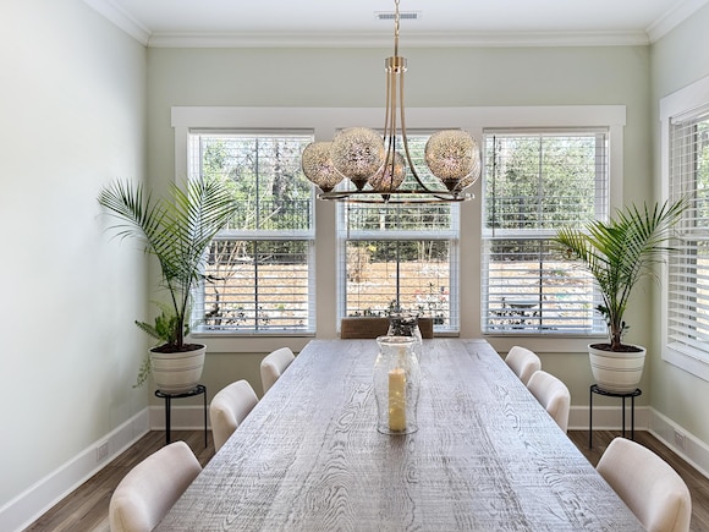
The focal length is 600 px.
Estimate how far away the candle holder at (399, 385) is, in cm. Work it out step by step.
Edge pixels: (396, 336), (396, 434)
Real size ≈ 30.4 cm
Size in pixels = 434 - 336 = 98 px
Distance = focal length * real size / size in pixels = 600 * 30.4 / 98 = 186.1 cm
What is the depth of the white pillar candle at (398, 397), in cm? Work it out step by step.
Edge pixels: (397, 368), (397, 432)
Real size ≈ 19.7 cm
Size in pixels = 432 - 368 = 64 px
Distance = focal length * real size / size in pixels = 600 * 19.7 / 64 = 184.7 cm
